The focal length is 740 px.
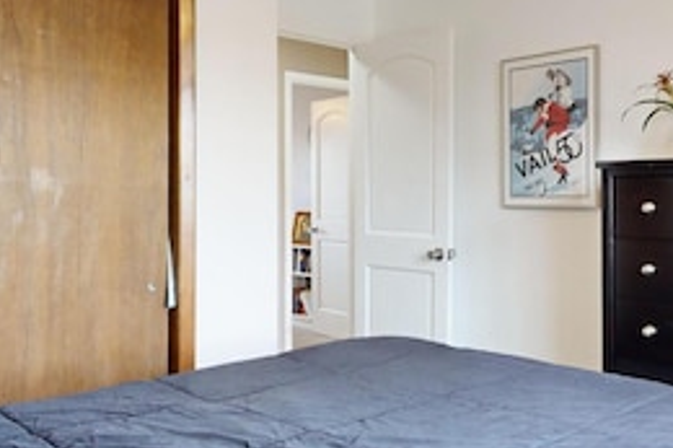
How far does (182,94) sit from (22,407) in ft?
4.97

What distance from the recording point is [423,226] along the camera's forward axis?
3904 millimetres

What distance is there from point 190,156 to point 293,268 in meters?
4.62

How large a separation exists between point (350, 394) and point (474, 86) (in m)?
2.43

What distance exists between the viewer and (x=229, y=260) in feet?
10.4

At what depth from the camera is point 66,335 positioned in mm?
2844

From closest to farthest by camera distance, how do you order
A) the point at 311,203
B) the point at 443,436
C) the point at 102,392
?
1. the point at 443,436
2. the point at 102,392
3. the point at 311,203

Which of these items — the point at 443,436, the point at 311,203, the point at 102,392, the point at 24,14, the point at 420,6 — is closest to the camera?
the point at 443,436

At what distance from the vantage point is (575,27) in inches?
127

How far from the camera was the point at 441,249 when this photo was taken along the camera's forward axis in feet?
12.4

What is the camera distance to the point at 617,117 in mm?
3077

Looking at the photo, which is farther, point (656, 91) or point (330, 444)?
point (656, 91)

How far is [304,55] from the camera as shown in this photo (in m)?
5.84

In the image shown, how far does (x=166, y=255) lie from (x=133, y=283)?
0.51ft

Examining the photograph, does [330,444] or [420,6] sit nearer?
[330,444]

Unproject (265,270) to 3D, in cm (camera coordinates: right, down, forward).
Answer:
(-26, 19, 323)

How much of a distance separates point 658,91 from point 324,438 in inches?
87.9

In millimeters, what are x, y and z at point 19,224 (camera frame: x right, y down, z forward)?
(-994, -6, 2767)

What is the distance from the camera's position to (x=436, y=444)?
4.25ft

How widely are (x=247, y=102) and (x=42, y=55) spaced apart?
722 mm

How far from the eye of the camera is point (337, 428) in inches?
57.0

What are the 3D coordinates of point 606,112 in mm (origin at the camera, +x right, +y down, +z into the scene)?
(1204, -496, 3120)

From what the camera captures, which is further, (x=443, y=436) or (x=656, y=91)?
(x=656, y=91)
